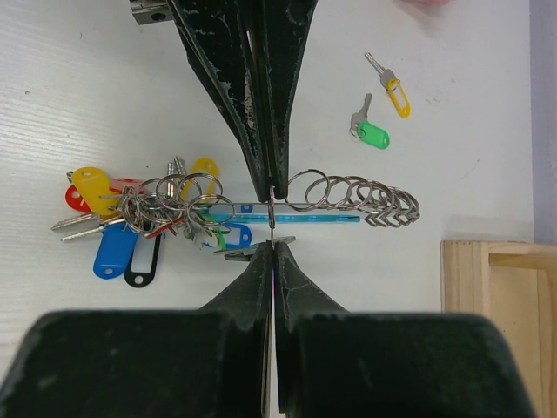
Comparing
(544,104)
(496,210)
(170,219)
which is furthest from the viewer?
(544,104)

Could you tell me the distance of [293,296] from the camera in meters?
0.087

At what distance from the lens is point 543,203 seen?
0.537 meters

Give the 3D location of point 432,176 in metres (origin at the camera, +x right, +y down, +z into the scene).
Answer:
(0.194, -0.042, 0.424)

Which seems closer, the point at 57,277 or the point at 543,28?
the point at 57,277

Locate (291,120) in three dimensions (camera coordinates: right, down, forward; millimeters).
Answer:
(13, -87, 331)

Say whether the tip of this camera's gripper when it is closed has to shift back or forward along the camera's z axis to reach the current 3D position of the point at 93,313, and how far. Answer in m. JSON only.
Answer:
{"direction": "back", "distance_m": 0.115}

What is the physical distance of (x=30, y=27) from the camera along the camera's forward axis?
23.5cm

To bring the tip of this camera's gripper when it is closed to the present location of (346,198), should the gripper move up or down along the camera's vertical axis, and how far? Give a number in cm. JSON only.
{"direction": "up", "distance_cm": 2.2}

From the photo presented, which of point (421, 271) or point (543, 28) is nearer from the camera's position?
point (421, 271)

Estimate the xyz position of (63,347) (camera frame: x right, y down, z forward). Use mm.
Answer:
(-20, 13, 32)

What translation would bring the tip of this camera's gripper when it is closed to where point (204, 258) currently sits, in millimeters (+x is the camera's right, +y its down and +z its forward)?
(-59, 23, 131)

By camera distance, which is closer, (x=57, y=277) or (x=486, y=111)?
(x=57, y=277)

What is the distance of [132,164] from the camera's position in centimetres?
26.0

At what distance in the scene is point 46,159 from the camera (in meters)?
0.233

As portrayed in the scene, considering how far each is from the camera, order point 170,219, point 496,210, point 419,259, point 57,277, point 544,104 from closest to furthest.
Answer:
1. point 170,219
2. point 57,277
3. point 419,259
4. point 496,210
5. point 544,104

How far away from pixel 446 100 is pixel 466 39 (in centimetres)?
11.4

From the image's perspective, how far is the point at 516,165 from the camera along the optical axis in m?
0.520

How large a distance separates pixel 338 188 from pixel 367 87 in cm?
12.6

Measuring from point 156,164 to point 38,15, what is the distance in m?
0.128

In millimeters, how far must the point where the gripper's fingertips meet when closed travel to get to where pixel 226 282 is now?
151

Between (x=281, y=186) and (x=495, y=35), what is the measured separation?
0.567 m

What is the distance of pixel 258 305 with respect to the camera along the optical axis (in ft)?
0.265

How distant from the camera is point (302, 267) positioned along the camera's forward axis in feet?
1.064

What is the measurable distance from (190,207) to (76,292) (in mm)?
133

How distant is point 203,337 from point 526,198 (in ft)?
2.083

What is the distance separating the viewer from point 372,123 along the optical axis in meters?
0.381
